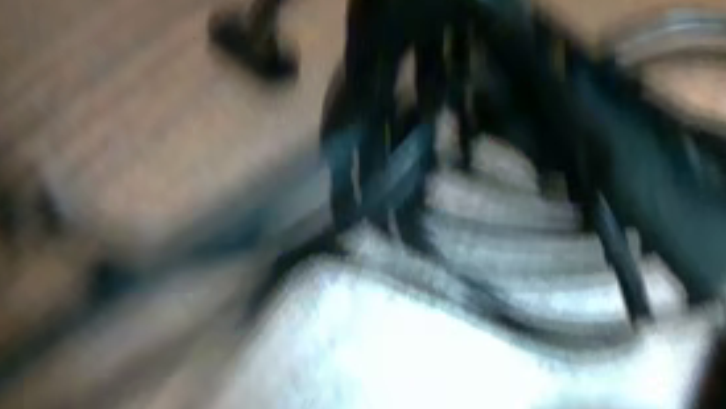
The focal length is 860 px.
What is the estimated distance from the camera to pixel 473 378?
36.2 centimetres

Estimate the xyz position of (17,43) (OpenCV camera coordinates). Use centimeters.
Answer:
(-11.0, -5.2, 28.5)

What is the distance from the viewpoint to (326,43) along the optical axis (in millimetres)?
358

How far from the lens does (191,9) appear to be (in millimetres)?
324

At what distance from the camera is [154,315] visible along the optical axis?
290 millimetres

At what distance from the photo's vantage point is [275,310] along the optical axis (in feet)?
1.037

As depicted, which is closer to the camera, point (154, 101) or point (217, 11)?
point (154, 101)

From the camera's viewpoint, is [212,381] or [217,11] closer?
[212,381]

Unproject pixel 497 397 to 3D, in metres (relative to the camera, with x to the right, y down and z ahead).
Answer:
(0.059, 0.083, 0.367)

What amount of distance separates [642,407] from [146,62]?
0.286m

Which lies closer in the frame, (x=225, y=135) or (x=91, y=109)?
(x=91, y=109)

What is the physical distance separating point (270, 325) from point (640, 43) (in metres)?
0.302

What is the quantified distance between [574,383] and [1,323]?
24.8 cm

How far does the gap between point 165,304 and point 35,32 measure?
9.8 centimetres

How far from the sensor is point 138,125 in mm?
302

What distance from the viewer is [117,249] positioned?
0.288 m

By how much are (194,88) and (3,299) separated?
0.322ft

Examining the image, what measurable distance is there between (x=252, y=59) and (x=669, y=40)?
0.978ft

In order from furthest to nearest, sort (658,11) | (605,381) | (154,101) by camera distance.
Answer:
(658,11), (605,381), (154,101)

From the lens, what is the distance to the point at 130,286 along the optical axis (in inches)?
11.36

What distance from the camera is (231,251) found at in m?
0.312

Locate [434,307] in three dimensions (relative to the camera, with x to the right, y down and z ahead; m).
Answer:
(0.031, 0.043, 0.358)

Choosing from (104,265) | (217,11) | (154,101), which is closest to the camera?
(104,265)
